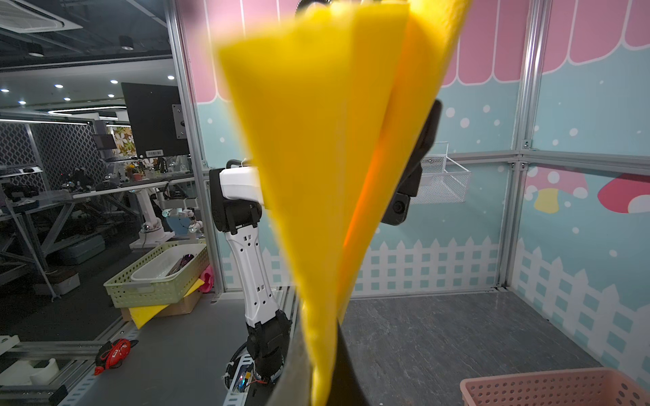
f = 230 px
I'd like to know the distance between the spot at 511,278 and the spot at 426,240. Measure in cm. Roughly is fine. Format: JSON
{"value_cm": 32}
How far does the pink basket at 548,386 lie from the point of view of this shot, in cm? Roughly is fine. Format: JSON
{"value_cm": 42}
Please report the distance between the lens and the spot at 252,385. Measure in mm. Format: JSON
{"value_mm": 505}
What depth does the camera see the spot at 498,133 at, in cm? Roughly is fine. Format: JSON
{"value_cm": 71}
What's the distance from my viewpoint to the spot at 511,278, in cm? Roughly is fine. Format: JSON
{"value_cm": 79}
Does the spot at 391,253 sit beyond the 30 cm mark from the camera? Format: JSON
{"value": true}
